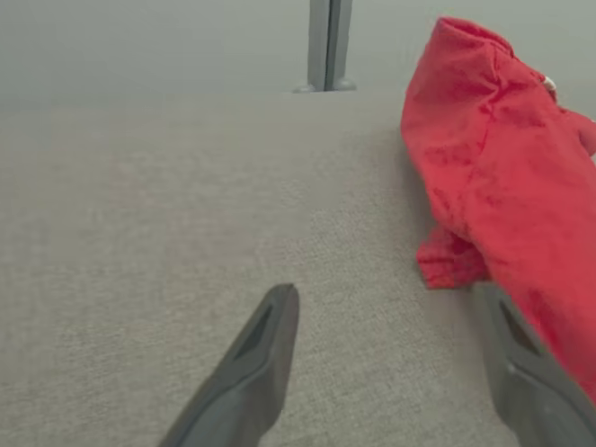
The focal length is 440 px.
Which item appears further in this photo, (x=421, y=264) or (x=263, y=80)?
(x=263, y=80)

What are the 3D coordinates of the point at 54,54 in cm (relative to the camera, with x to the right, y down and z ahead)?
(-29.0, -20.4, 62.3)

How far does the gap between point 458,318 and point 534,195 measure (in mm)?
70

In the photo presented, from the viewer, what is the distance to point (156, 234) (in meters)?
0.250

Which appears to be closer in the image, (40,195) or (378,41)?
(40,195)

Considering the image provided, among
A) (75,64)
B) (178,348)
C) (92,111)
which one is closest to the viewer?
(178,348)

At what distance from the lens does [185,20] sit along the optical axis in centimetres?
63.4

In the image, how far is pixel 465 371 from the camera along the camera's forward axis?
185 millimetres

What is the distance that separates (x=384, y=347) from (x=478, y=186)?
0.088 meters

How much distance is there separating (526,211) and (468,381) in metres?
0.080

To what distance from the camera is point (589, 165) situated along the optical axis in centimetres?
19.7

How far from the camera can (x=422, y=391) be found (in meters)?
0.179

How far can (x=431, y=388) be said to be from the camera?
0.589ft

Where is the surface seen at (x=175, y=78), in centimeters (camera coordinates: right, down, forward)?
(-16.3, -19.8, 67.8)

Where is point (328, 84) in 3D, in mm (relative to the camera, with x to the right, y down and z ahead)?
(54, -229, 757)

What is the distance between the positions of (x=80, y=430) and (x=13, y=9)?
0.569 meters

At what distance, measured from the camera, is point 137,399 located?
18.0 centimetres

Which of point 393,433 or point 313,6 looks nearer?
point 393,433

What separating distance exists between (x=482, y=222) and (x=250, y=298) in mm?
114

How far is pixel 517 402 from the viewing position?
72 mm

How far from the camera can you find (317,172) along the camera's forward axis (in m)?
0.299

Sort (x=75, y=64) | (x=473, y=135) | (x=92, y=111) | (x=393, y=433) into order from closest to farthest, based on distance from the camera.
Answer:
(x=393, y=433) < (x=473, y=135) < (x=92, y=111) < (x=75, y=64)

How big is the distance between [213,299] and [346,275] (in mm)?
65
